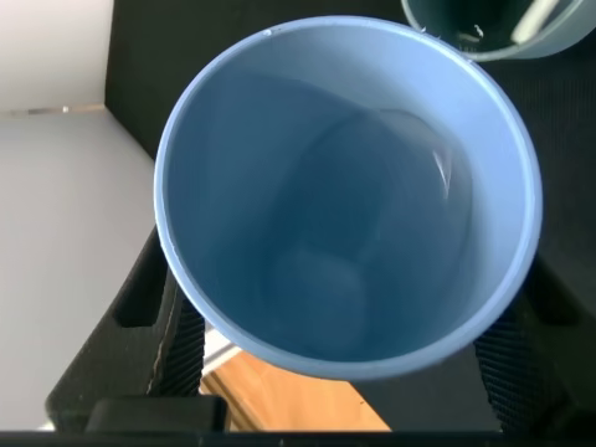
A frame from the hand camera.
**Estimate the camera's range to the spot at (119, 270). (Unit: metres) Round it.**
Somewhere near 0.44 metres.

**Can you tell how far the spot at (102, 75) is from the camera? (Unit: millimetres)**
Looks like 557 millimetres.

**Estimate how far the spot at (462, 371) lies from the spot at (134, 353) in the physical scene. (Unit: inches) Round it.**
I'd say 12 inches.

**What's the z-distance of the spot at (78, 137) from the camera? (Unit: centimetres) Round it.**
The depth is 53 centimetres.

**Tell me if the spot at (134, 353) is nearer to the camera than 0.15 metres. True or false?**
True

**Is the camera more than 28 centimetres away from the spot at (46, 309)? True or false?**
True

